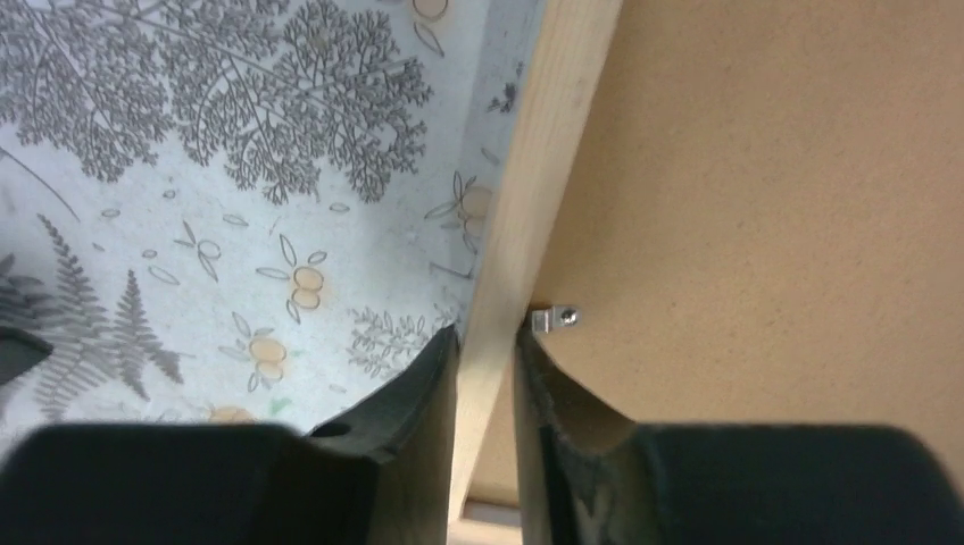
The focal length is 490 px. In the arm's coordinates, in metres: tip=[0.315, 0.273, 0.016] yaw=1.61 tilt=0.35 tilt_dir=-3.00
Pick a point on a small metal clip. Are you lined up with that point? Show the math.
Small metal clip: at (557, 317)
Going straight down, the gripper lands at: (484, 338)
Error right in the picture ≈ 0.022 m
Error up in the picture ≈ 0.005 m
Picture right, in the arm's axes = (cos(yaw), sin(yaw)) = (cos(1.61), sin(1.61)) = (-0.039, 0.999)
Picture up, in the arm's axes = (-sin(yaw), cos(yaw)) = (-0.999, -0.039)
Move = error right · picture right + error up · picture up = 0.022 · (-0.039, 0.999) + 0.005 · (-0.999, -0.039) = (-0.006, 0.022) m
New position = tip + move = (0.315, 0.273) + (-0.006, 0.022) = (0.309, 0.295) m
Length of the move = √((-0.006)² + 0.022²) = 0.023 m
Lined up (within 0.02 m)? 0.023 ≥ 0.02, so no
